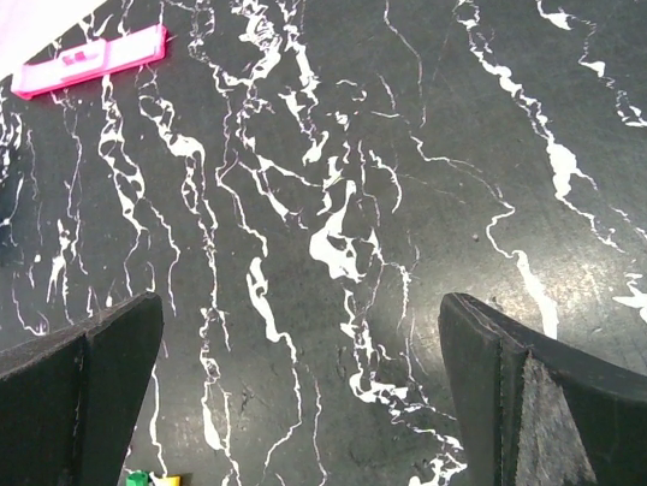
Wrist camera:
(1) Looking at this photo, is the surface at (611, 54) or the surface at (208, 338) farther from where the picture was taken?
A) the surface at (611, 54)
B) the surface at (208, 338)
Solution: B
(2) Find the distance between the surface at (330, 71) and the camera.
A) 0.498 m
B) 0.295 m
Solution: B
(3) Given the surface at (282, 183) and the surface at (94, 54), return the one closer to the camera.
A) the surface at (94, 54)
B) the surface at (282, 183)
Solution: B
(4) What is the distance between the camera and the surface at (309, 277)?
A) 0.683 m
B) 1.080 m
C) 0.432 m
D) 0.273 m
Solution: D
